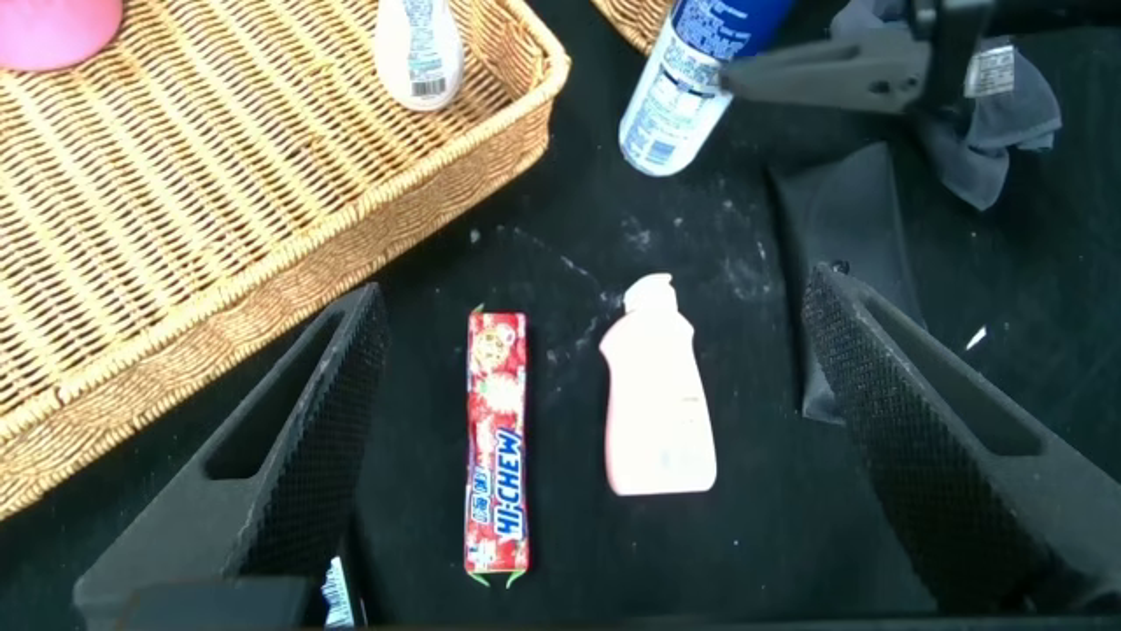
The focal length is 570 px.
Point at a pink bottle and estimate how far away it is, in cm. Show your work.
Pixel: (661, 395)
Opposite edges: (650, 274), (662, 493)
Apparent span = sqrt((662 - 650)^2 + (493 - 274)^2) = 219 px
Real span: about 11.5 cm
Depth = focal length * real span / apparent span = 570 * 11.5 / 219 = 29.9 cm
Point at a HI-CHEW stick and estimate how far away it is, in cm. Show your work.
Pixel: (496, 446)
Opposite edges: (498, 312), (498, 572)
Apparent span = 572 - 312 = 260 px
Real span: about 12.6 cm
Depth = focal length * real span / apparent span = 570 * 12.6 / 260 = 27.6 cm
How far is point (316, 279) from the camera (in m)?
0.273
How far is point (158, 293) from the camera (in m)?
0.286
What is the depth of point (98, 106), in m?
0.311
